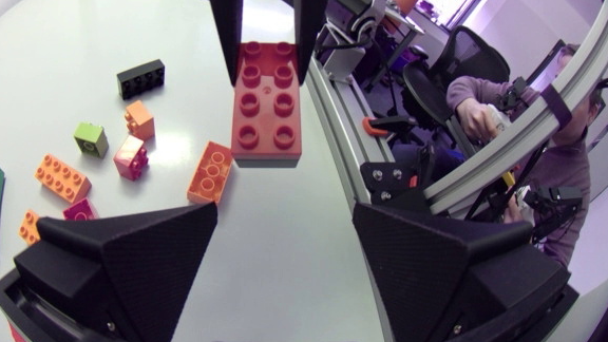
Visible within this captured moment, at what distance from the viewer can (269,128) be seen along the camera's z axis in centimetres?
10.4

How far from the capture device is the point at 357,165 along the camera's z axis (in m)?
0.286

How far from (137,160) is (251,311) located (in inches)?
6.95

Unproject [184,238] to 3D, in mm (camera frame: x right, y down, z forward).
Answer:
(-43, 25, 77)

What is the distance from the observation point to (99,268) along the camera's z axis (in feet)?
0.115

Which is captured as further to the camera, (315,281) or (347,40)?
(347,40)

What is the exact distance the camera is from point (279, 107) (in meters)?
0.103

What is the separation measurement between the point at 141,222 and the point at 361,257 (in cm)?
25.8

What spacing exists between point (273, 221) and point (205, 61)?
0.258m

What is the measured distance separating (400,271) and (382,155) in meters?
0.267

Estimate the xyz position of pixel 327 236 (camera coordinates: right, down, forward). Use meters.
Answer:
(0.028, 0.075, 0.265)

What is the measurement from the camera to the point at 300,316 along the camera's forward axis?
0.681 feet

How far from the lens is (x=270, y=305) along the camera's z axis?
20.2 centimetres

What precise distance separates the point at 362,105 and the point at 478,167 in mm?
222

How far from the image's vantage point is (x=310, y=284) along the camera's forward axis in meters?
0.229

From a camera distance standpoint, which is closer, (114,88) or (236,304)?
(236,304)

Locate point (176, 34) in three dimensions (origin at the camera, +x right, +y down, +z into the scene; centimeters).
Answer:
(-21.8, -23.3, 32.2)

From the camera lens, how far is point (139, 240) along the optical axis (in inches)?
2.04

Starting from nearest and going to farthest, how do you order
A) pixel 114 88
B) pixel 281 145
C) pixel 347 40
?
pixel 281 145 < pixel 114 88 < pixel 347 40

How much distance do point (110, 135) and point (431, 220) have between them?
0.290m

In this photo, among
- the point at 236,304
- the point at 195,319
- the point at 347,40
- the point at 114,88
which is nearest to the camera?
the point at 195,319

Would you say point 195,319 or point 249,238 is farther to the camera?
point 249,238

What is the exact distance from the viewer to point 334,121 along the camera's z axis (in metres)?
0.324
